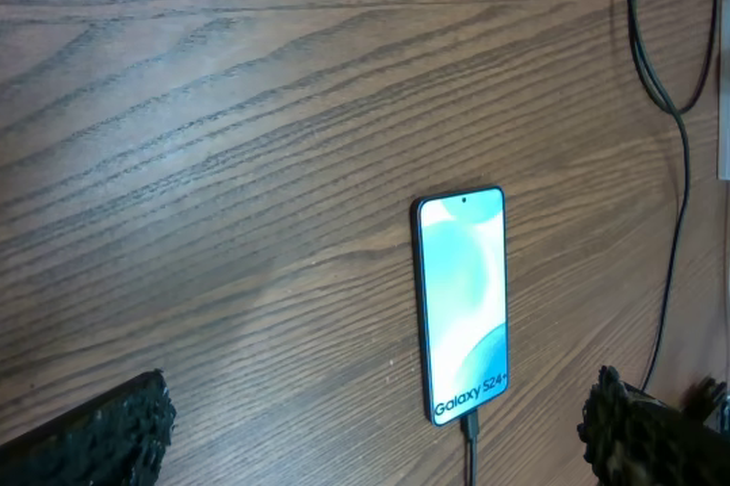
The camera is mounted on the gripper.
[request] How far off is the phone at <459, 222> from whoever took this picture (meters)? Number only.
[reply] 0.284
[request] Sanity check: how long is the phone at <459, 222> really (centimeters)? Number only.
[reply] 15.5
